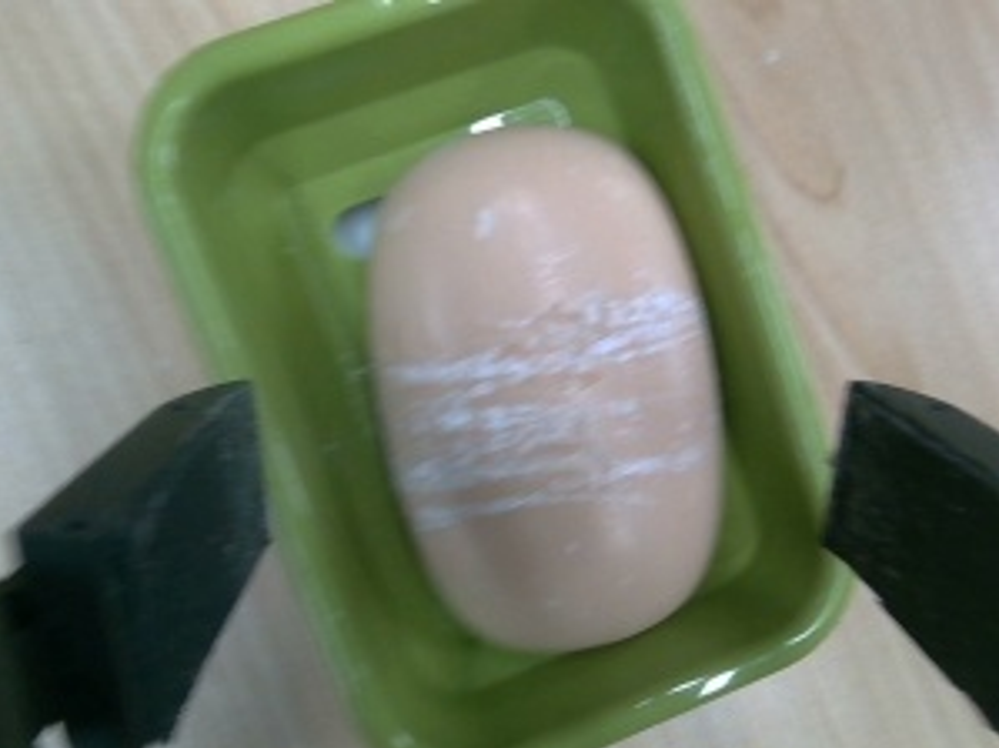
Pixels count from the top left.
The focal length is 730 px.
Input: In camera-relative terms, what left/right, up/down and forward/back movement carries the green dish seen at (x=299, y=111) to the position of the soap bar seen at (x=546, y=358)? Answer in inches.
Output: 1.7in right; 1.8in down; 0.4in back
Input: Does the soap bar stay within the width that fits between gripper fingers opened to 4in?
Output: Yes
